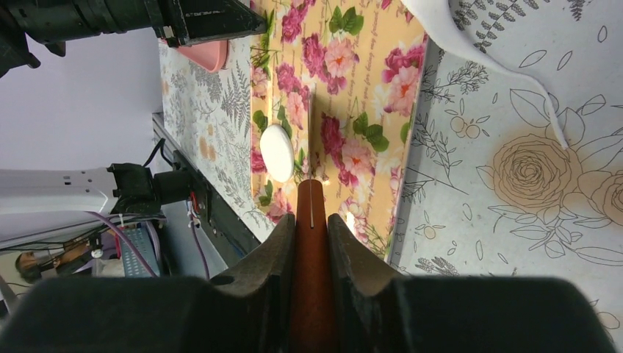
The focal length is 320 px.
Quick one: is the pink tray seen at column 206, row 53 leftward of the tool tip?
yep
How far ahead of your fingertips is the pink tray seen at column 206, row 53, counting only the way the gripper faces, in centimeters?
35.0 centimeters
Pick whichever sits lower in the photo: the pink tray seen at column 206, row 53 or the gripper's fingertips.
the gripper's fingertips
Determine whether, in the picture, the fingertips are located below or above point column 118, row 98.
below
